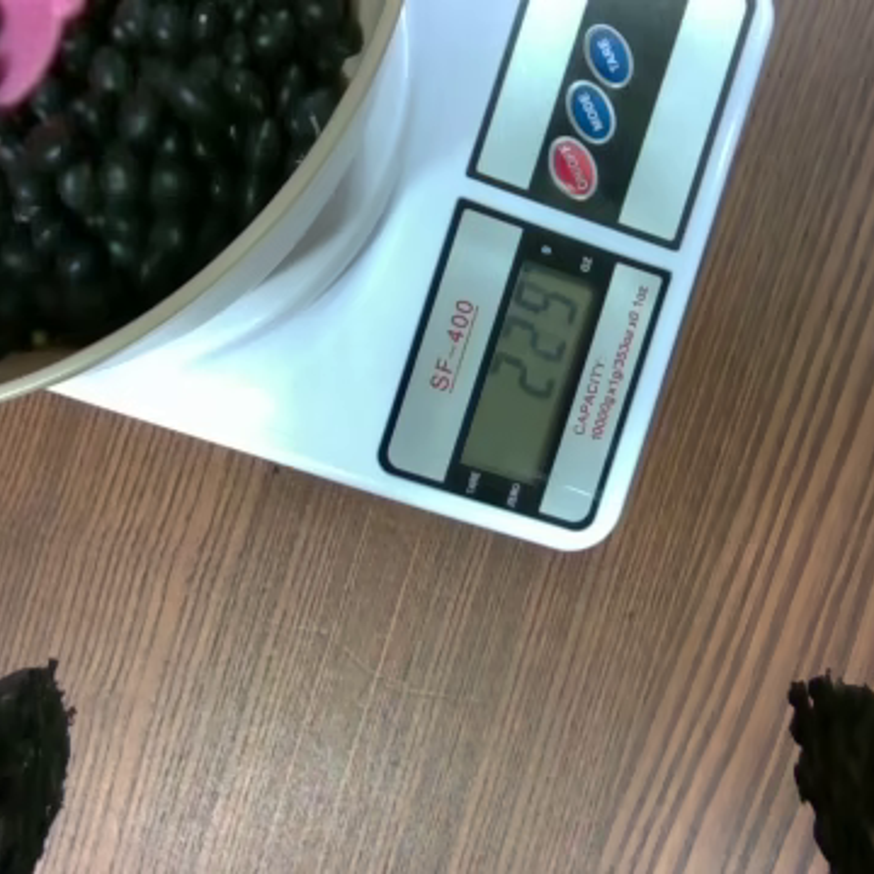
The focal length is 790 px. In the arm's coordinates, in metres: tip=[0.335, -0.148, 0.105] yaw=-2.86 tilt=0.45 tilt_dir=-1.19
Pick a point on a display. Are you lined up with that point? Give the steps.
Display: pixel (511, 435)
Where the gripper would land: (467, 563)
Offset right in the image ~ 0.011 m
Offset up in the image ~ 0.034 m
Image right, in the arm's axes = (cos(yaw), sin(yaw)) = (cos(-2.86), sin(-2.86)) = (-0.961, -0.278)
Image up, in the arm's axes = (-sin(yaw), cos(yaw)) = (0.278, -0.961)
Move = offset right * image right + offset up * image up = 0.011 * (-0.961, -0.278) + 0.034 * (0.278, -0.961) = (-0.001, -0.036) m
New position = tip + move = (0.335, -0.148) + (-0.001, -0.036) = (0.334, -0.184) m
Length of the move = sqrt((-0.001)**2 + (-0.036)**2) = 0.036 m
Lined up (within 0.02 m)? 0.036 >= 0.02, so no
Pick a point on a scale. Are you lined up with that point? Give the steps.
Scale: pixel (435, 362)
Where the gripper would land: (467, 563)
Offset right in the image ~ -0.008 m
Offset up in the image ~ 0.052 m
Image right, in the arm's axes = (cos(yaw), sin(yaw)) = (cos(-2.86), sin(-2.86)) = (-0.961, -0.278)
Image up, in the arm's axes = (-sin(yaw), cos(yaw)) = (0.278, -0.961)
Move = offset right * image right + offset up * image up = -0.008 * (-0.961, -0.278) + 0.052 * (0.278, -0.961) = (0.022, -0.048) m
New position = tip + move = (0.335, -0.148) + (0.022, -0.048) = (0.357, -0.196) m
Length of the move = sqrt(0.022**2 + (-0.048)**2) = 0.053 m
Lined up (within 0.02 m)? 0.053 >= 0.02, so no
